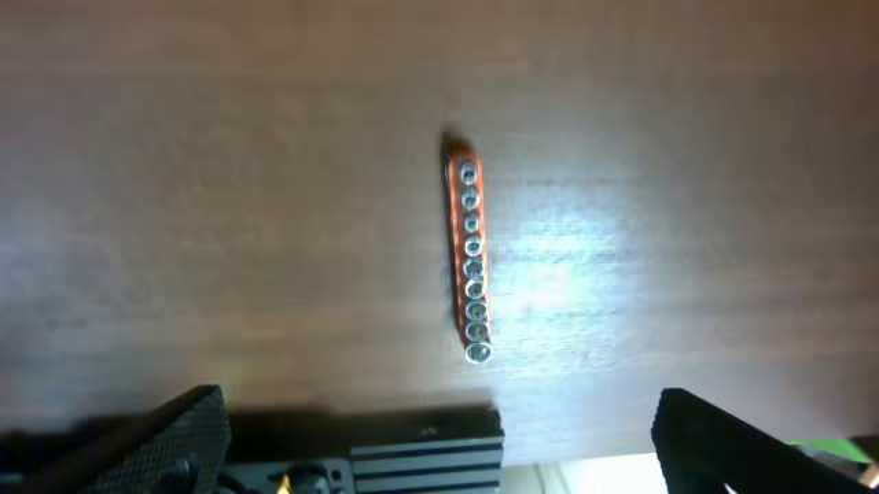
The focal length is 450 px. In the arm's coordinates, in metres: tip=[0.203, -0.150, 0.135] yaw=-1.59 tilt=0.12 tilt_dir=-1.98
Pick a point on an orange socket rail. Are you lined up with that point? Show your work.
Orange socket rail: pixel (464, 183)
Spot straight below the gripper: (405, 181)
Error right in the picture ≈ 0.027 m
Error up in the picture ≈ 0.005 m
Picture right, in the arm's axes = (cos(yaw), sin(yaw)) = (cos(-1.59), sin(-1.59)) = (-0.019, -1.000)
Picture up, in the arm's axes = (-sin(yaw), cos(yaw)) = (1.000, -0.019)
Move = error right × picture right + error up × picture up = 0.027 × (-0.019, -1.000) + 0.005 × (1.000, -0.019) = (0.004, -0.027) m
New position = tip + move = (0.203, -0.150) + (0.004, -0.027) = (0.207, -0.177) m
Length of the move = √(0.004² + (-0.027)²) = 0.027 m
Lined up (within 0.02 m)? 0.027 ≥ 0.02, so no
